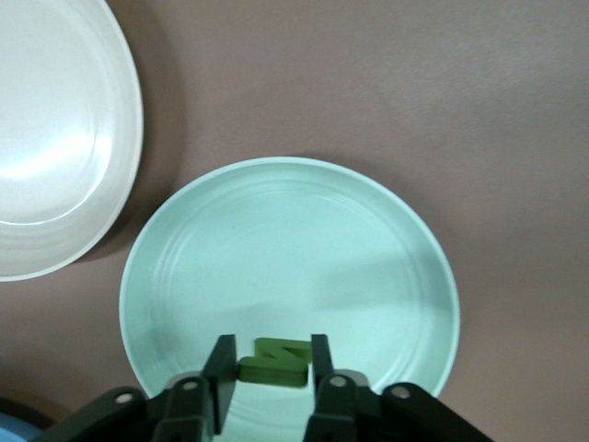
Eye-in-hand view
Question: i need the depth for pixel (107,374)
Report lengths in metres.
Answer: It's roughly 0.255 metres from the lens.

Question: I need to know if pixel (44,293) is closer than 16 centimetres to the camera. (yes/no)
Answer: No.

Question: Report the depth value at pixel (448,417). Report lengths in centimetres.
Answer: Pixel (448,417) sits about 9.6 centimetres away.

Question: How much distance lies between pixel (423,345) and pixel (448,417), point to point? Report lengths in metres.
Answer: It's about 0.127 metres.

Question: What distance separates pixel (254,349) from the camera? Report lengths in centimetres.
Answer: Close to 15.5 centimetres.

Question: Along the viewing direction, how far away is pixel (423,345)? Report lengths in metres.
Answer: About 0.216 metres.

